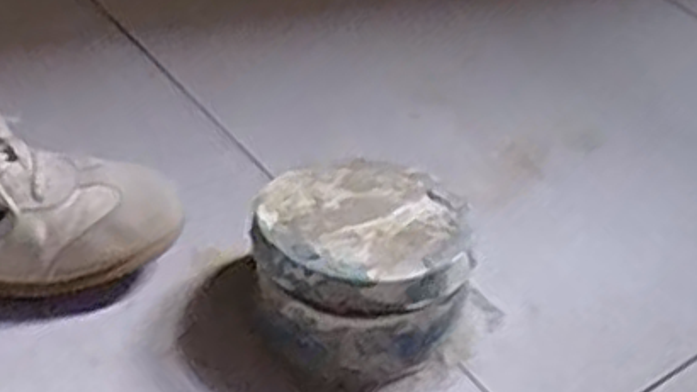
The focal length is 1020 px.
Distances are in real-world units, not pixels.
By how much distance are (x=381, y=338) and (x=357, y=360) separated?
21mm

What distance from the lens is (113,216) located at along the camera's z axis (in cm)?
52.1

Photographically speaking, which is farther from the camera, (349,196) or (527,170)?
(527,170)

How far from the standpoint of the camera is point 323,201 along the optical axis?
0.521 m

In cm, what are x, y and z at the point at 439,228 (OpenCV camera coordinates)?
(4.5, 1.6, 50.6)

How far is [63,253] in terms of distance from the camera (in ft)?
1.677

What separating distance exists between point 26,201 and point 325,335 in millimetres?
162

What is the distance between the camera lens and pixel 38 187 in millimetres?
513

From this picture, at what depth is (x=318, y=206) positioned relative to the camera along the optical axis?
51.7cm

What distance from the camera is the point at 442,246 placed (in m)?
0.491

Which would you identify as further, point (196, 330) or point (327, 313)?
point (196, 330)

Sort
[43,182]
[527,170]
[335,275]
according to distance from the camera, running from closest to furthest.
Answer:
1. [335,275]
2. [43,182]
3. [527,170]

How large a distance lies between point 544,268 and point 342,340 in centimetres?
19.6

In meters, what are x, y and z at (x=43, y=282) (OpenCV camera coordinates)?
(-0.153, 0.043, 0.513)

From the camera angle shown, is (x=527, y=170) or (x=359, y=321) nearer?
(x=359, y=321)

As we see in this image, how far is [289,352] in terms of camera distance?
519 millimetres

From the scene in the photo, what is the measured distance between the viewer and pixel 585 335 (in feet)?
1.959

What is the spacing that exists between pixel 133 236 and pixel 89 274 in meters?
0.029

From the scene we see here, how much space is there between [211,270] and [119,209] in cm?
6.8

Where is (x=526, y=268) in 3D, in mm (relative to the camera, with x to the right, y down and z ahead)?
(110, 45, 631)

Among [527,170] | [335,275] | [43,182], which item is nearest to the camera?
[335,275]

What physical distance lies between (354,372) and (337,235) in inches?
2.71

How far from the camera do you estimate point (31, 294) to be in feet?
1.693
